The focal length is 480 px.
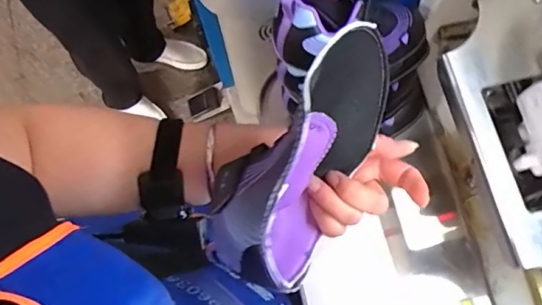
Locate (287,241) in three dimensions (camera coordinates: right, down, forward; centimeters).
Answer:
(1.3, 7.1, 38.3)

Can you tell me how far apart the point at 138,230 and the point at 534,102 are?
379mm

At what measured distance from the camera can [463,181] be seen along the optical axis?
0.620 m

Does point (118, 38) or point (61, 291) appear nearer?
point (61, 291)

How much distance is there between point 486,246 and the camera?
0.594m

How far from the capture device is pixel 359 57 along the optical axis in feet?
1.075

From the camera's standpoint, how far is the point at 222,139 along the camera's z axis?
41.9cm

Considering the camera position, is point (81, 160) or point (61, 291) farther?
point (81, 160)

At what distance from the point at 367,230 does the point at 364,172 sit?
0.653m

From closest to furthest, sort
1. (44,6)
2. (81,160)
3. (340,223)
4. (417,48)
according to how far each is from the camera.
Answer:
(340,223)
(81,160)
(417,48)
(44,6)

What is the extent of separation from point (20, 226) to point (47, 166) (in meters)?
0.121

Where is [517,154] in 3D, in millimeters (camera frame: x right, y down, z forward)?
(241, 2, 466)

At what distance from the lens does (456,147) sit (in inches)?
24.39

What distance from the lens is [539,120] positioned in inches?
17.25

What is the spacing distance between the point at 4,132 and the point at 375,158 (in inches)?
11.67

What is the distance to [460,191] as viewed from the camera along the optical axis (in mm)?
622

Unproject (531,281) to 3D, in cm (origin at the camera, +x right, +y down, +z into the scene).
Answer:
(31.7, 15.7, 58.0)

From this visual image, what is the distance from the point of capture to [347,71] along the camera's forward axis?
1.073 feet

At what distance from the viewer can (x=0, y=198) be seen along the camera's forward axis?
28.5 centimetres

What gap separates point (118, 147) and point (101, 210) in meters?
0.062

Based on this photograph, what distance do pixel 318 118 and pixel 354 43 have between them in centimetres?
5.7

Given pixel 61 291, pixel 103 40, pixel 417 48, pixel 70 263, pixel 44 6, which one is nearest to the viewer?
pixel 61 291

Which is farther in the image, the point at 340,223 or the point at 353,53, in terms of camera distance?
the point at 340,223
